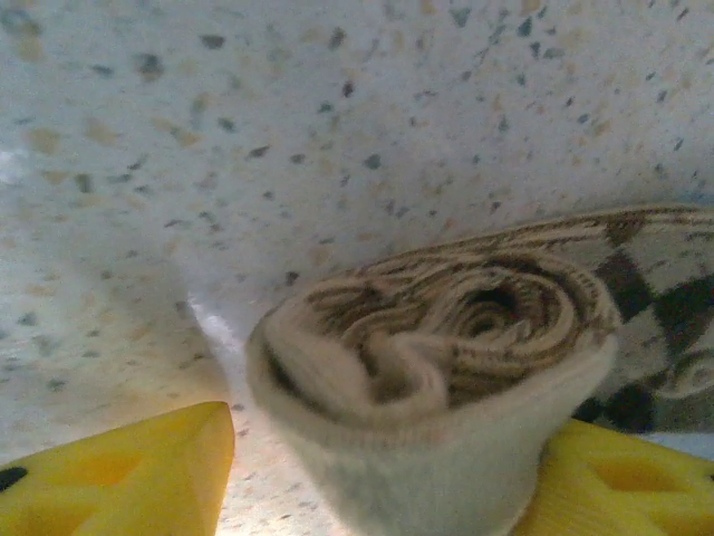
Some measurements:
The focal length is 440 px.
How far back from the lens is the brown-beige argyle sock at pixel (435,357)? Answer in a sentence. Its depth is about 7.2 cm.
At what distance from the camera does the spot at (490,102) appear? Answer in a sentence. I'd estimate 7.5 cm.
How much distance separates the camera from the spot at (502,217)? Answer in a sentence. It's roughly 9.0 cm from the lens.
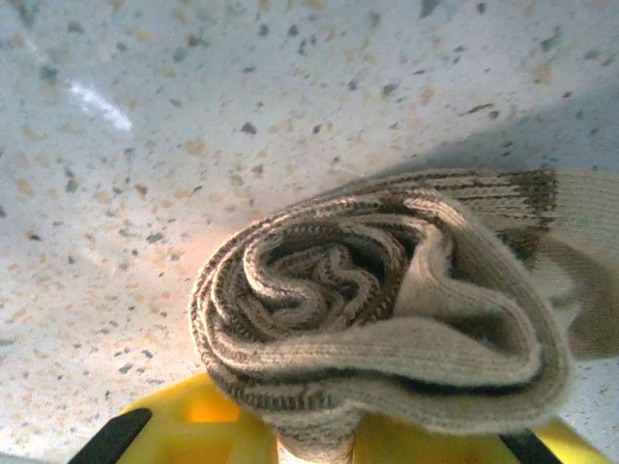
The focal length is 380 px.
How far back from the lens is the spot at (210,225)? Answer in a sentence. Its depth is about 8.8 cm.
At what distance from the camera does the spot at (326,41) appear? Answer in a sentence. I'd estimate 6.8 cm.
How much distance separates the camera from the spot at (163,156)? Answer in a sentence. It's roughly 7.6 cm from the lens.
